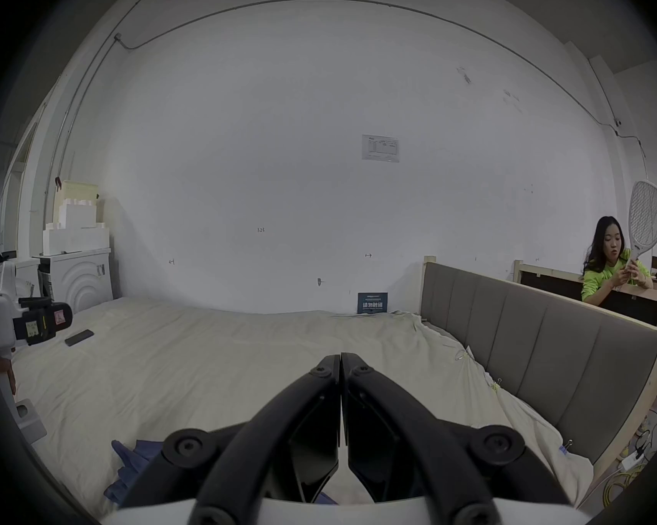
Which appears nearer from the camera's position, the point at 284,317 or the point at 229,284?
the point at 284,317

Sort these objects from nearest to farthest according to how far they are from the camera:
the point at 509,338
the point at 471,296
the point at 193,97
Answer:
the point at 509,338 < the point at 471,296 < the point at 193,97

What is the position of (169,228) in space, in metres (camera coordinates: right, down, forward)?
(-1.044, -0.219, 1.183)

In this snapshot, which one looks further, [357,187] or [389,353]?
[357,187]

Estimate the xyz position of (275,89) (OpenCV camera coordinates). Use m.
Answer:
(-0.360, -1.098, 1.088)

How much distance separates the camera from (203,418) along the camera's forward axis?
1.249 ft

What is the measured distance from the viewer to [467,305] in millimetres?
686

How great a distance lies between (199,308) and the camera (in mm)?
1148

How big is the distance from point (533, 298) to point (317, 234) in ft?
3.390

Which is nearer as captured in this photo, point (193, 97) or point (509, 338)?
point (509, 338)

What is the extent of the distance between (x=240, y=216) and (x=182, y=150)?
67.0 centimetres

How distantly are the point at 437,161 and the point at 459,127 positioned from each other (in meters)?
0.368

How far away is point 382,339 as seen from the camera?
83.4 centimetres

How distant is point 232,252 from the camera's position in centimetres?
120.6

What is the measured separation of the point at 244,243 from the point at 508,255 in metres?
1.786

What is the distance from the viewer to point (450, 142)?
1.143 m

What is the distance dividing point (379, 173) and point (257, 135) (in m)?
0.763

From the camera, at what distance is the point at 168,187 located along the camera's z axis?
1.151 metres

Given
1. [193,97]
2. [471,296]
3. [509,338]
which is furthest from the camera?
[193,97]

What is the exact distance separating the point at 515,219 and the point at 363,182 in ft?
3.896

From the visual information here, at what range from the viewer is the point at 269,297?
123.4cm

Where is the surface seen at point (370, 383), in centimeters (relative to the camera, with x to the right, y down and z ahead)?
(1.6, 4.7, 7.5)

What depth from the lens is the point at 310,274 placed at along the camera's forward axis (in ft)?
4.021
